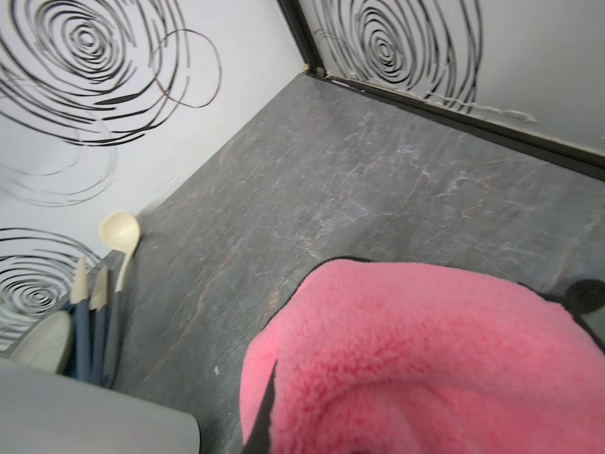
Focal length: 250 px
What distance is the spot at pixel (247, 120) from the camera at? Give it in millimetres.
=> 553 millimetres
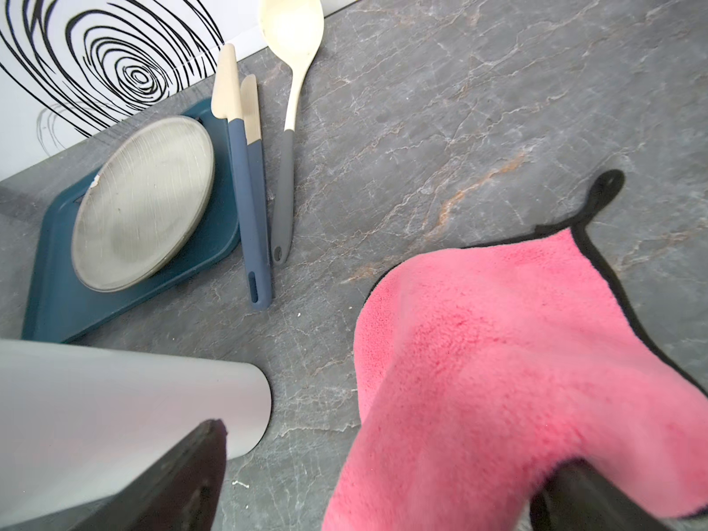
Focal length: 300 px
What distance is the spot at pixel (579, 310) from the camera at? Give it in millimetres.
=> 156 millimetres
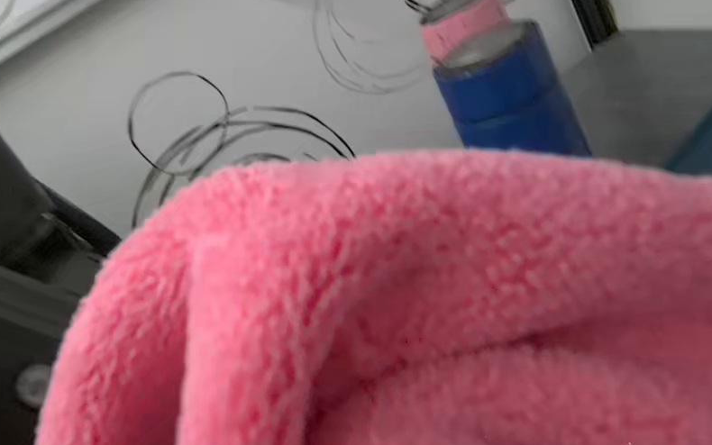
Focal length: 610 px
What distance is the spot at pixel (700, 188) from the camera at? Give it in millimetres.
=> 72 millimetres
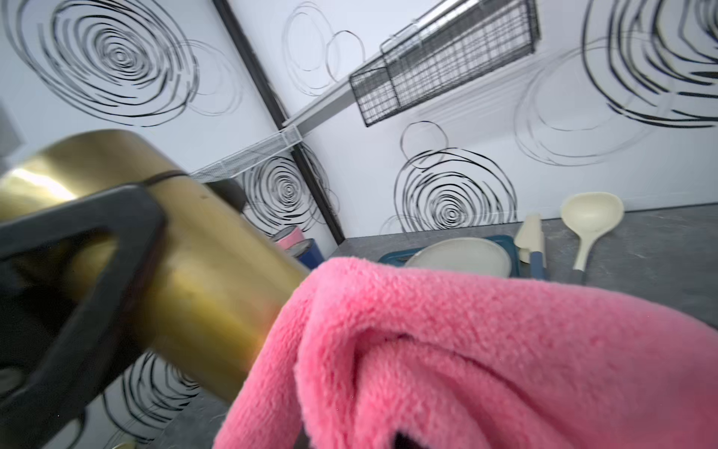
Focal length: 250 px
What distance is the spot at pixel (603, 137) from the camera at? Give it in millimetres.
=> 437 millimetres
